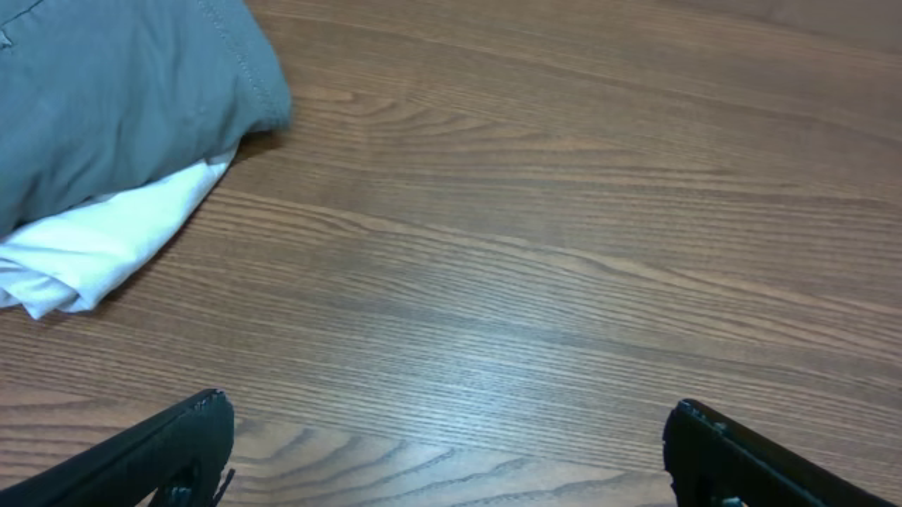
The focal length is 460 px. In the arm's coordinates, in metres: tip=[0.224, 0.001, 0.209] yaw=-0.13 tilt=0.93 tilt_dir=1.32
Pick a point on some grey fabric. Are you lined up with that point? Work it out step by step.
Grey fabric: at (143, 79)
Where the gripper would land if lowered straight down: (392, 459)
Error right in the picture ≈ -0.178 m
Error up in the picture ≈ 0.214 m
Picture right, in the arm's axes = (cos(yaw), sin(yaw)) = (cos(-0.13), sin(-0.13)) = (0.992, -0.130)
Picture up, in the arm's axes = (-sin(yaw), cos(yaw)) = (0.130, 0.992)
Move = error right × picture right + error up × picture up = -0.178 × (0.992, -0.130) + 0.214 × (0.130, 0.992) = (-0.149, 0.235) m
Goal = tip + move = (0.224, 0.001) + (-0.149, 0.235) = (0.075, 0.236) m
Distance to move = √((-0.149)² + 0.235²) = 0.278 m
Lined up (within 0.02 m)? 0.278 ≥ 0.02, so no
